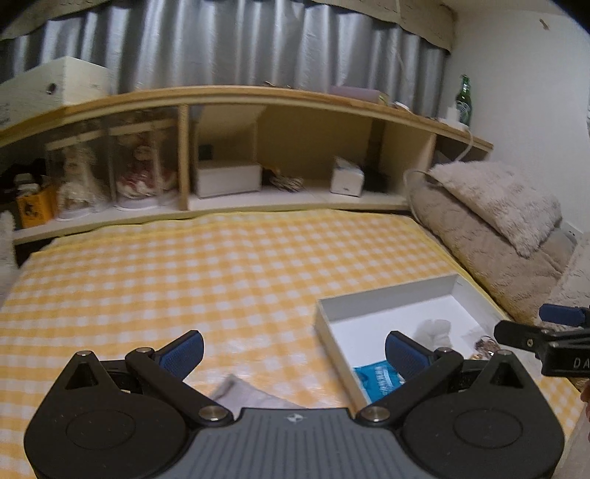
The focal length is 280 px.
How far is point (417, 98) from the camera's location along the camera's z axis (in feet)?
3.005

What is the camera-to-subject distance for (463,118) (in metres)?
0.805

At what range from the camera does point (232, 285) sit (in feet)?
1.485

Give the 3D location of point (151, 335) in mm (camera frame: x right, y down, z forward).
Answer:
(-199, 93, 340)

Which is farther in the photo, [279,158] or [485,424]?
[279,158]

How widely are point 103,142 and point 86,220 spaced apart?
20.4 centimetres

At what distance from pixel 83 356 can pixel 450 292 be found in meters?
0.574

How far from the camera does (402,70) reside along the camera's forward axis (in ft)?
2.661

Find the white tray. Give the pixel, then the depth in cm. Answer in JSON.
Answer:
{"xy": [384, 295], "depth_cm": 42.7}

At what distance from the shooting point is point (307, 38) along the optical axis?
686 mm

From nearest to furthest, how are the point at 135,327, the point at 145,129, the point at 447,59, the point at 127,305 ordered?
the point at 135,327, the point at 127,305, the point at 145,129, the point at 447,59

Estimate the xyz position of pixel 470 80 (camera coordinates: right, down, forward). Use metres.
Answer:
(0.731, -0.787, 0.759)

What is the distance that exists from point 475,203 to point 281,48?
29.57 inches

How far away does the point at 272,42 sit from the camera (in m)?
0.655

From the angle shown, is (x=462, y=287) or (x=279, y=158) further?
(x=279, y=158)

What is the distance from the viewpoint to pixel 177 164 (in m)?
0.601

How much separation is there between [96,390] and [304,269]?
46.3 cm

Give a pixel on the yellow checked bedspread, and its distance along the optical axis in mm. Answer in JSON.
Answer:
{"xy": [207, 265], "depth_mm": 482}

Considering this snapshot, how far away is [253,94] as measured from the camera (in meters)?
0.491
